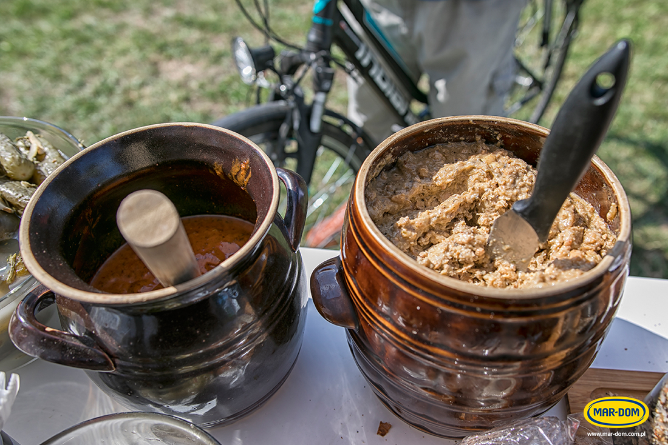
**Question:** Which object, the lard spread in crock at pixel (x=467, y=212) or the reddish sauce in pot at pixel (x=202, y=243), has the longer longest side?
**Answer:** The lard spread in crock

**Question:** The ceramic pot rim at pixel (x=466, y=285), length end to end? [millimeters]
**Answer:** 189 mm

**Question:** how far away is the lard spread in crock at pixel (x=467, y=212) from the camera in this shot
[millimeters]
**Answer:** 495 mm

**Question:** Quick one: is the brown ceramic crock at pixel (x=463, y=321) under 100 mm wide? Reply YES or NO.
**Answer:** NO

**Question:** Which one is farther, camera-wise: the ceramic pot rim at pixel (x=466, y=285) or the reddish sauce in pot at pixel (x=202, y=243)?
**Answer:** The reddish sauce in pot

